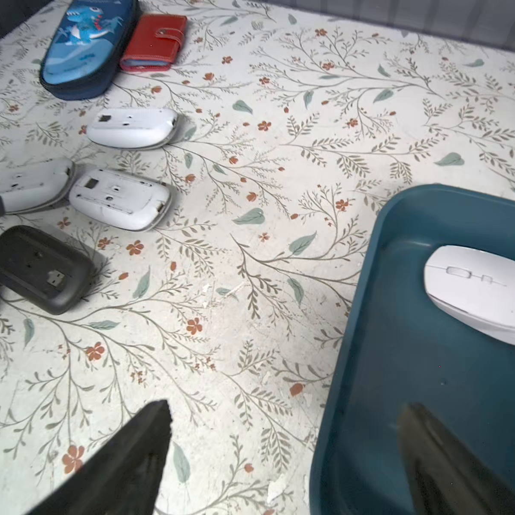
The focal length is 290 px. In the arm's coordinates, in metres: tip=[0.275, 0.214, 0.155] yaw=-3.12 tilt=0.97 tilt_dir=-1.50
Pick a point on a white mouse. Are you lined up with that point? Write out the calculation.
White mouse: pixel (482, 286)
Where the gripper would land, going straight down: (301, 422)
Offset right in the picture ≈ 0.141 m
Offset up in the picture ≈ 0.087 m
Picture right, in the arm's axes = (cos(yaw), sin(yaw)) = (cos(-3.12), sin(-3.12)) = (-1.000, -0.022)
Picture up, in the arm's axes = (-sin(yaw), cos(yaw)) = (0.022, -1.000)
Move = offset right * picture right + offset up * picture up = 0.141 * (-1.000, -0.022) + 0.087 * (0.022, -1.000) = (-0.139, -0.090) m
Goal = tip + move = (0.275, 0.214) + (-0.139, -0.090) = (0.136, 0.124) m
Length of the move = sqrt((-0.139)^2 + (-0.090)^2) = 0.166 m
Lined up (within 0.02 m)? 0.166 >= 0.02, so no
